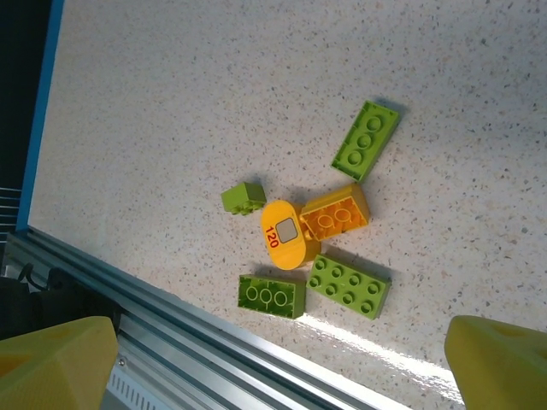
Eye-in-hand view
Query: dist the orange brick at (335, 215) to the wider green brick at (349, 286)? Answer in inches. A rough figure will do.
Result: Approx. 2 inches.
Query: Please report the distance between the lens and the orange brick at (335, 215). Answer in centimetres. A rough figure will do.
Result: Approx. 28 centimetres.
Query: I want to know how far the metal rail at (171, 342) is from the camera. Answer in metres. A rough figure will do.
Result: Approx. 0.41 metres.
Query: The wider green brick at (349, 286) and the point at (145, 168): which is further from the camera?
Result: The point at (145, 168).
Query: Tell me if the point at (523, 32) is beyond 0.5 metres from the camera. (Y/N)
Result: N.
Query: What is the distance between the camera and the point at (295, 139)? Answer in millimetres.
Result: Approx. 334 millimetres.
